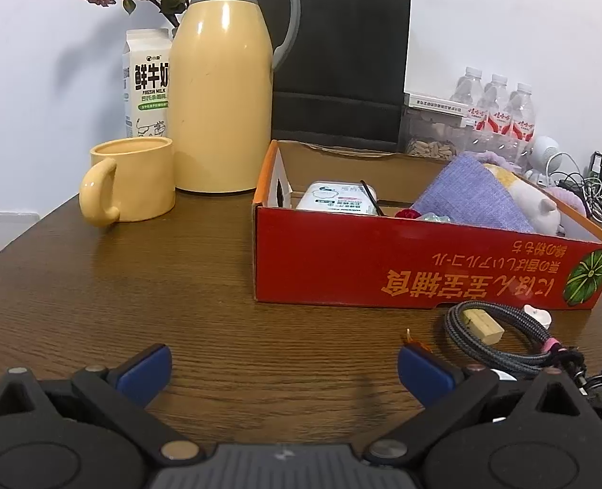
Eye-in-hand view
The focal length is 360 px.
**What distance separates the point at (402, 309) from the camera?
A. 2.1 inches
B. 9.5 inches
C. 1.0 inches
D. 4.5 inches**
B

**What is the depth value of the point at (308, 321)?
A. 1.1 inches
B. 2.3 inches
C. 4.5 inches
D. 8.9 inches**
D

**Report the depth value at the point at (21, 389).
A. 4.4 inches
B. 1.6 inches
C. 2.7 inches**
C

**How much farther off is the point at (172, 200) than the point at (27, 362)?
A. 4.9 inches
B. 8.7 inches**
B

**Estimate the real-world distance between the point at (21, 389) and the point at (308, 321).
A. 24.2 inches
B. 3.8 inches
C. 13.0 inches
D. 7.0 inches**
D

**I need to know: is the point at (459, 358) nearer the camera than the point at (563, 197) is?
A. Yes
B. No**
A

